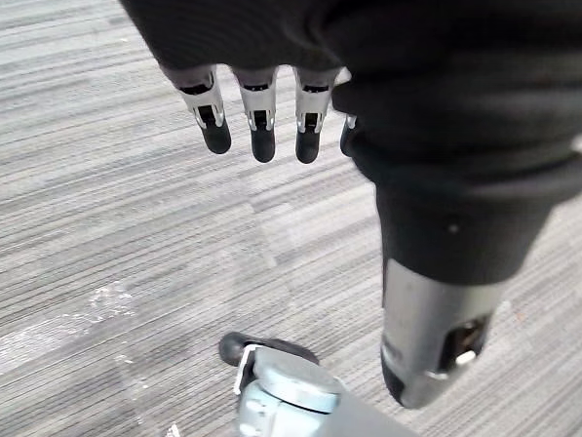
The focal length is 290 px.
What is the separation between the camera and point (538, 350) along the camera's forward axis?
0.636 metres

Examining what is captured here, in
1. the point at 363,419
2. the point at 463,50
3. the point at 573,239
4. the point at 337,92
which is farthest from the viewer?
the point at 573,239

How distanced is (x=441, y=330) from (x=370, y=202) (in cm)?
58.3

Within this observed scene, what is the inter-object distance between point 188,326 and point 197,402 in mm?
126

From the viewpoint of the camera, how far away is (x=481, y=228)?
2.47 inches

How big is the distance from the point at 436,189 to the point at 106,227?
59.4 centimetres

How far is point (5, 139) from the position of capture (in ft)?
1.756

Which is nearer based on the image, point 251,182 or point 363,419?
point 363,419

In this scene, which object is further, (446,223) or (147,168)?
(147,168)

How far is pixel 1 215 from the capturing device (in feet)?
1.660

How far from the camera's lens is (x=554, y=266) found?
698 mm

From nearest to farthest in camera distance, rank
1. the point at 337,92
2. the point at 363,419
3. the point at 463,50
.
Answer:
1. the point at 463,50
2. the point at 337,92
3. the point at 363,419

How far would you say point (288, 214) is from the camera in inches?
23.72

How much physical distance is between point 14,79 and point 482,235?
79.9cm

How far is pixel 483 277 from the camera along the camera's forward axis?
0.069 meters

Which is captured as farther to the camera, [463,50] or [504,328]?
[504,328]

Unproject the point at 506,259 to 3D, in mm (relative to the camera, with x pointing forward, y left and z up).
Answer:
(67, -50, -10)

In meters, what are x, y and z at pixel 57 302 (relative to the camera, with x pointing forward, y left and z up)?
(0.491, 0.391, -0.141)

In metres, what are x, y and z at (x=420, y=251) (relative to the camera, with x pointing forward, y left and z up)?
(0.072, -0.032, -0.008)

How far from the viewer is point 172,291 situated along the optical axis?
0.526 m

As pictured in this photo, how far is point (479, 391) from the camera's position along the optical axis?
1.930 ft

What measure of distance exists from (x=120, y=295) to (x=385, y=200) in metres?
0.560

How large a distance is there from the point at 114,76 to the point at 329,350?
0.685m
